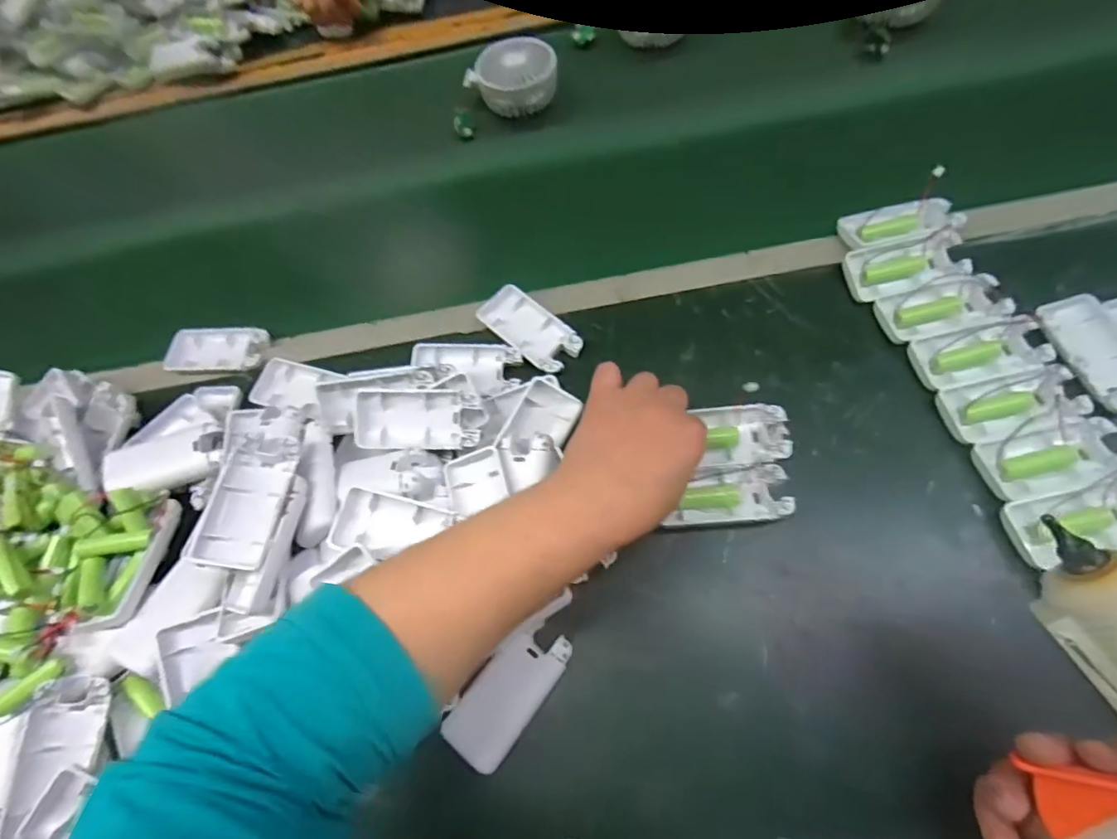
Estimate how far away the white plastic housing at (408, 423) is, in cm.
41.3
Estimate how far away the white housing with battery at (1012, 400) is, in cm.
39.4
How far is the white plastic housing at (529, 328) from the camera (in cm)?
47.0
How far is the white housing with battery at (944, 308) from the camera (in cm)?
43.5
